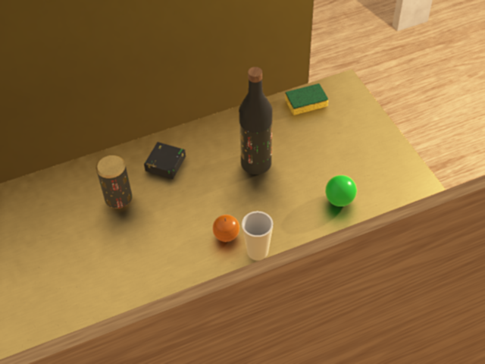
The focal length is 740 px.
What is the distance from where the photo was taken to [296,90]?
1922mm

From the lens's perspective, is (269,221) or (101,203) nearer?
(269,221)

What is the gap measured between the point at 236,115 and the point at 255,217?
1.331ft

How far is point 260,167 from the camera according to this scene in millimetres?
1767

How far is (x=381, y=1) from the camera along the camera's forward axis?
3.298 meters

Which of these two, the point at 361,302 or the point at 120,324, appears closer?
the point at 120,324

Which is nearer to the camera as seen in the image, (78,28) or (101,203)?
(101,203)

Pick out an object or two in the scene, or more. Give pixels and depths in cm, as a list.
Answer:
- box [164,160]: 178.4 cm
- sponge [306,98]: 190.2 cm

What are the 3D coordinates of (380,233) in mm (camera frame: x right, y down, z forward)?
(200, 75, 1064)

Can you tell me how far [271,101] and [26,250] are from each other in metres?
0.729

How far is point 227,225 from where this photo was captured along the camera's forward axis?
1627mm

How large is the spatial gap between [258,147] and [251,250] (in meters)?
0.254

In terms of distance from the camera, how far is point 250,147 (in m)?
1.712

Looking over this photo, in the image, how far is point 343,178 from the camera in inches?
66.18

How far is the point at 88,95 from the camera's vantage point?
2.041 meters

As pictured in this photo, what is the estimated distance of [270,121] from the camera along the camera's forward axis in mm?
1673

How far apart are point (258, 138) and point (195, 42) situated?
50.3 cm

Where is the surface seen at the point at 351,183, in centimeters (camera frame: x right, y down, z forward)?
(24.8, 0.4, 167.8)
